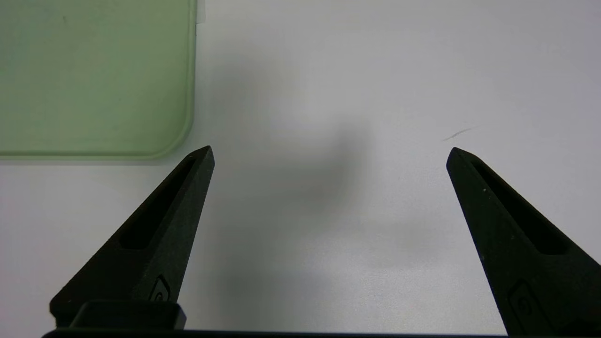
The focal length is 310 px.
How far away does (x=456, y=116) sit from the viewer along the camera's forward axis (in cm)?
22.8

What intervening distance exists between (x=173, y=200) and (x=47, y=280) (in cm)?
22.4

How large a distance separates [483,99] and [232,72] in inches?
7.58

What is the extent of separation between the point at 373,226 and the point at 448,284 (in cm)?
6.7

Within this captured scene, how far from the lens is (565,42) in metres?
0.229

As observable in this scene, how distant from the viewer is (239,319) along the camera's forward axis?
22.3 cm

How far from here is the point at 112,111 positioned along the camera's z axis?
9.24 inches

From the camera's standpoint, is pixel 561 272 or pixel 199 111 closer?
pixel 561 272

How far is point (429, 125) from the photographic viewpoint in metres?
0.228

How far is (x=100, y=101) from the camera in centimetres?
23.6

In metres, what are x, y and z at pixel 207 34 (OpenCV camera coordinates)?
(-0.075, -0.108, 0.238)

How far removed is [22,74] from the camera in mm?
239

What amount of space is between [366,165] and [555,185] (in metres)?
0.139

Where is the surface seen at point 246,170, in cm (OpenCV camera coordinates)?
(-4.3, 0.0, 23.0)

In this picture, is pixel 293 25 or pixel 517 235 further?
pixel 293 25

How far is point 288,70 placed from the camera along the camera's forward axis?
0.769ft

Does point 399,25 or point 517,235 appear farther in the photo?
point 399,25

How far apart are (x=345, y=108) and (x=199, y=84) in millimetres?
114

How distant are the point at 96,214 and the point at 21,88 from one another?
11.8 centimetres

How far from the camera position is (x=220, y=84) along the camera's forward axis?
0.235 meters

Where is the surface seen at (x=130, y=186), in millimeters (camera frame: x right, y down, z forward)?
(-132, 11, 232)
